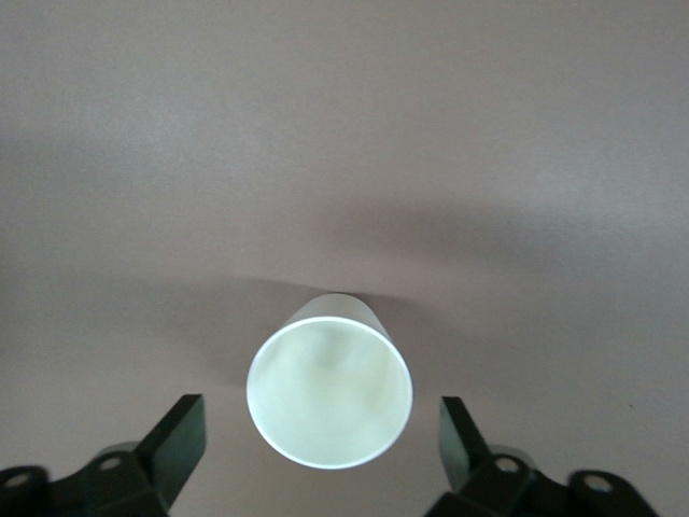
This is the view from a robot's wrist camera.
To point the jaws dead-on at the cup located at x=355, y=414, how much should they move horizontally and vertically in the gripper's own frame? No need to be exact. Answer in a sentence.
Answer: To line the gripper up with the cup located at x=355, y=414 in its own frame, it should move 1 cm to the right and 3 cm down.
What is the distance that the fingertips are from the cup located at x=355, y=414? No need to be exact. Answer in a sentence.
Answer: Measured from the fingertips, the cup located at x=355, y=414 is 8 cm away.
